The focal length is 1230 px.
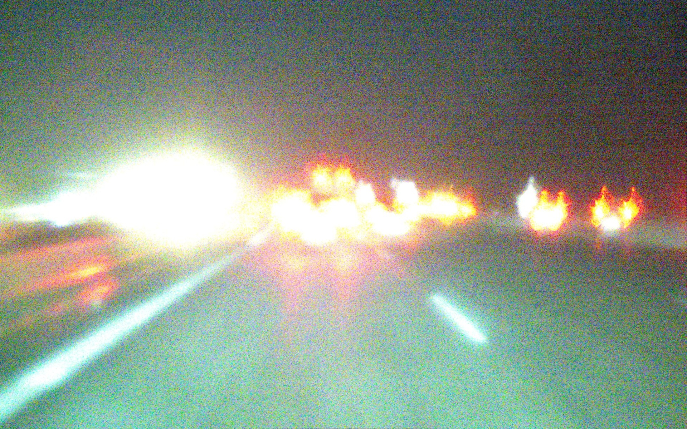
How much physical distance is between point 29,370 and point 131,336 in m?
2.75

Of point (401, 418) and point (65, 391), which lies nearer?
point (401, 418)

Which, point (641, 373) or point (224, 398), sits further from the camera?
point (641, 373)

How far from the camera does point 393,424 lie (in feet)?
27.0

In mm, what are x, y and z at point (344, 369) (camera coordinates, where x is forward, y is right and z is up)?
(11076, 33, -1426)

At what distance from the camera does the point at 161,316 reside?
1589 centimetres

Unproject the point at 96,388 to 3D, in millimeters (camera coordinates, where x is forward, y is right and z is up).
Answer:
(9909, -1980, -1428)

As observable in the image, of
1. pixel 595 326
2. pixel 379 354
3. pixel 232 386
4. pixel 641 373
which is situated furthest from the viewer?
pixel 595 326

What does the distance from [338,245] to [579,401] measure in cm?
2190

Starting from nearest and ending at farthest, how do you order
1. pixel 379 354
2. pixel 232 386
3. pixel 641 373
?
pixel 232 386 → pixel 641 373 → pixel 379 354

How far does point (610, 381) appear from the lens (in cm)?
1036

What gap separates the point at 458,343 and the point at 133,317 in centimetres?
431

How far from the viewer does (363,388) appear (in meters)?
9.96

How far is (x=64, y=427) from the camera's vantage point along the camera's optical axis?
830cm

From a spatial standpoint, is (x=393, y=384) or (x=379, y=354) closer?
(x=393, y=384)

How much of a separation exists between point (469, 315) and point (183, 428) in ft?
26.6

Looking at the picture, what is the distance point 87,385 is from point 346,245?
69.8ft

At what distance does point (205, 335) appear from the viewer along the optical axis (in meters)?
13.6

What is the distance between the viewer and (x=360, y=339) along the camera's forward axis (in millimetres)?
12957

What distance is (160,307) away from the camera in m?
16.8

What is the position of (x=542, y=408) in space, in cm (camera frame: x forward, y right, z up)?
(902, 148, -145)

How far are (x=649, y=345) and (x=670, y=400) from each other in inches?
139

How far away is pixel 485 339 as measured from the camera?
13.4 metres
